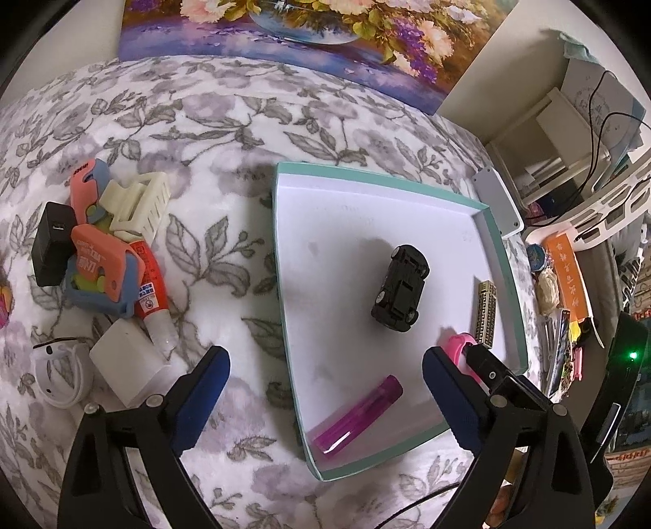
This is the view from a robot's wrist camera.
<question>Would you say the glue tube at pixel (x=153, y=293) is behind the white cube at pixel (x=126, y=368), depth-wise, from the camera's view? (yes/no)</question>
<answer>yes</answer>
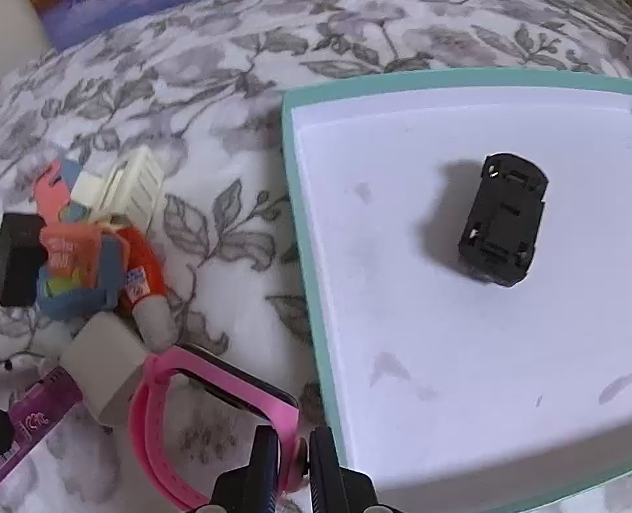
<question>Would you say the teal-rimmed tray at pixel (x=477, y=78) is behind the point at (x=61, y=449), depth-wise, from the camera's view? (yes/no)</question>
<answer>yes</answer>
